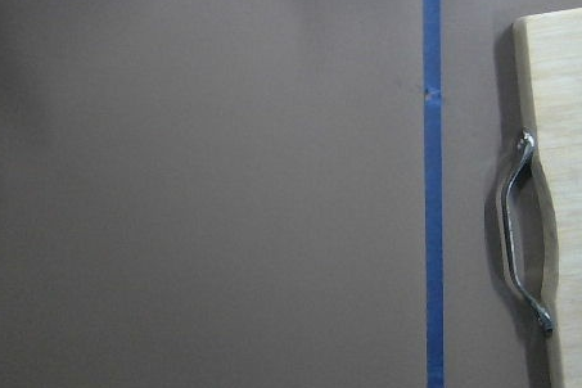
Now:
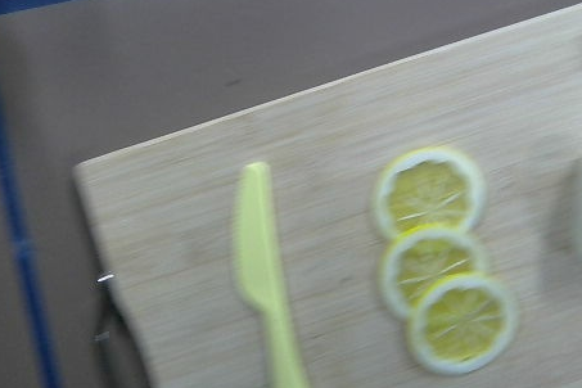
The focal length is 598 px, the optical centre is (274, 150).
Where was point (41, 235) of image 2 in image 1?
[457, 87]
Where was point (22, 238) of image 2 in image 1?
[437, 87]
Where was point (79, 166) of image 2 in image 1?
[525, 18]
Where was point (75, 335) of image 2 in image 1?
[469, 195]
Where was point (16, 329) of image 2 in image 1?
[412, 178]
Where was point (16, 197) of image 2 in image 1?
[439, 44]
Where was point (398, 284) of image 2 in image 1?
out of view
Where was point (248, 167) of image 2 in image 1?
out of view
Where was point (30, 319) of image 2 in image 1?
[428, 170]
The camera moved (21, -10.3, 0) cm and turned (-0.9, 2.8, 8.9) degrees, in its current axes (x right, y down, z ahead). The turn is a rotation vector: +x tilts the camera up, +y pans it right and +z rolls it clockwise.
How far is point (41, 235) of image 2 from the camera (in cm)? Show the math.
Match in image 1: (457, 87)
Lens distortion: small
With the camera's turn undone = (457, 87) rotated by (0.9, -2.8, -8.9) degrees = (413, 53)
Parallax in x = 413 - 41 = 372 px
Pixels from centre = 413 - 274 = 139 px
Depth = (focal length * move right - pixels from centre * move ahead) / parallax = (598 * 21 - 139 * 0) / 372 = (12558 - 0) / 372 = 12558 / 372 = 33.8 cm
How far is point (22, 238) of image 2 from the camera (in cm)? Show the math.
Match in image 1: (437, 87)
Lens distortion: small
With the camera's turn undone = (437, 87) rotated by (0.9, -2.8, -8.9) degrees = (394, 56)
Parallax in x = 394 - 22 = 372 px
Pixels from centre = 394 - 274 = 120 px
Depth = (focal length * move right - pixels from centre * move ahead) / parallax = (598 * 21 - 120 * 0) / 372 = (12558 - 0) / 372 = 12558 / 372 = 33.8 cm
